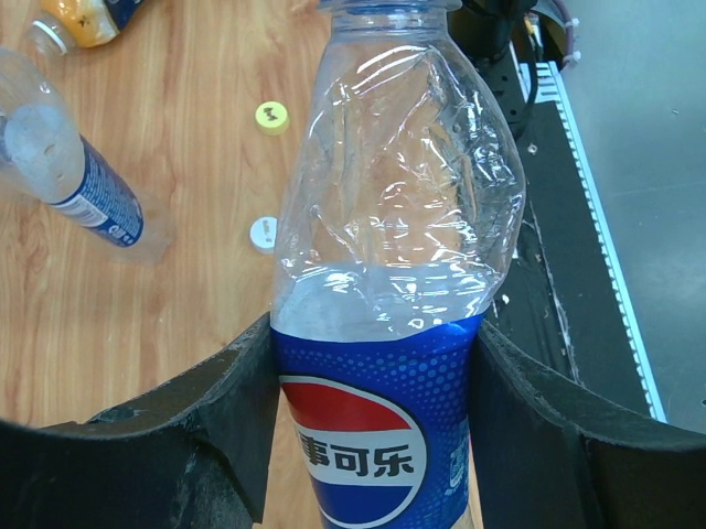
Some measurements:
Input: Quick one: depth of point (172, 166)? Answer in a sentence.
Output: In this image, the depth of point (172, 166) is roughly 43.9 centimetres.
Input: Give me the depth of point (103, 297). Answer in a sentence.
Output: The distance between the lens and point (103, 297) is 39.9 centimetres.
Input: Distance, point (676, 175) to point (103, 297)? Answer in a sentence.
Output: The direct distance between point (676, 175) and point (103, 297) works out to 52.5 centimetres.
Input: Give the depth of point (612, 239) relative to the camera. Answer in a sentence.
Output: Point (612, 239) sits 41.4 centimetres from the camera.
